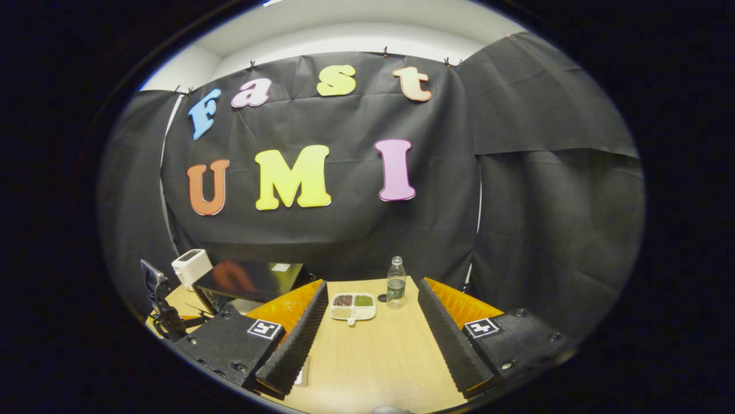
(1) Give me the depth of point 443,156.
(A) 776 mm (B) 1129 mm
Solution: A
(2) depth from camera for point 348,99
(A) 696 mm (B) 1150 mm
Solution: A
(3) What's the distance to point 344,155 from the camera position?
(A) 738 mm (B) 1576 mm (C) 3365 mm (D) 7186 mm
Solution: A
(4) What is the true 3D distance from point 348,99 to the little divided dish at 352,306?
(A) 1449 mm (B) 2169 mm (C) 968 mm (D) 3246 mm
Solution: C
